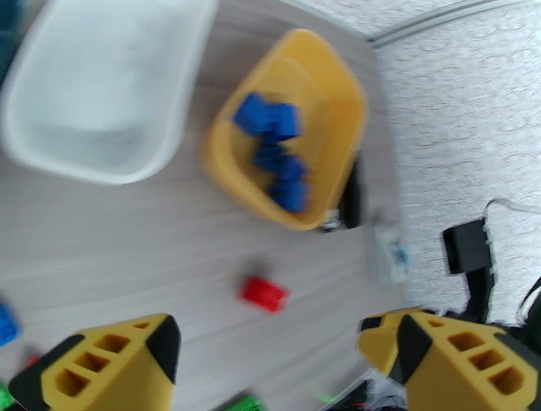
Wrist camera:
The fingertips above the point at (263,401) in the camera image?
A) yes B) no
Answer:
A
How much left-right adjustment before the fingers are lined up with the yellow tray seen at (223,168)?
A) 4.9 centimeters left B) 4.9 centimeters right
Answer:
A
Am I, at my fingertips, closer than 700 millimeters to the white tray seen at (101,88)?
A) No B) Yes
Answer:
B
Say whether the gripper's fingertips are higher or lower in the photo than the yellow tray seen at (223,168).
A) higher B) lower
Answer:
B
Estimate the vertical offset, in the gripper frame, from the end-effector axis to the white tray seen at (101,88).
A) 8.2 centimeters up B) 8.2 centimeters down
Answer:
A
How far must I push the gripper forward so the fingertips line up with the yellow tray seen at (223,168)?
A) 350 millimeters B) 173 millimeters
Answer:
B
